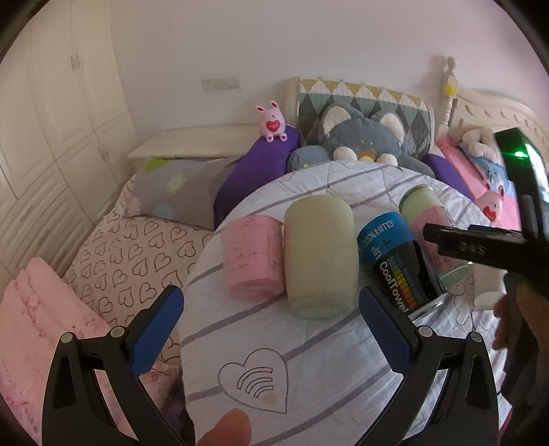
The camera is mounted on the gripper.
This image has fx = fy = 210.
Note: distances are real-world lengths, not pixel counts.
Question: distance between point (253, 290) and point (378, 85)? Reply in plain English.
Answer: About 1150 millimeters.

Question: Need depth of point (378, 85) from the camera. Reply in plain English.
Answer: Around 806 millimeters.

Question: Give me the difference in range between point (169, 122) and point (253, 290), the first being farther. Reply in plain English.
Answer: It's 1152 millimeters farther away.

Question: Depth estimate for point (147, 139), please. Reply in plain English.
Answer: Approximately 1506 millimeters.

